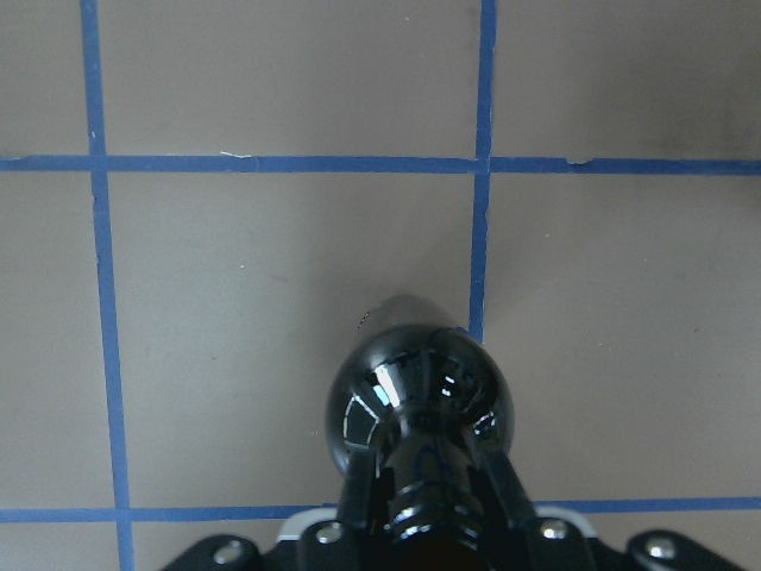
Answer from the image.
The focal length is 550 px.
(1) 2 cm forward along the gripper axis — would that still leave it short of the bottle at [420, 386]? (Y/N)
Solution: Y
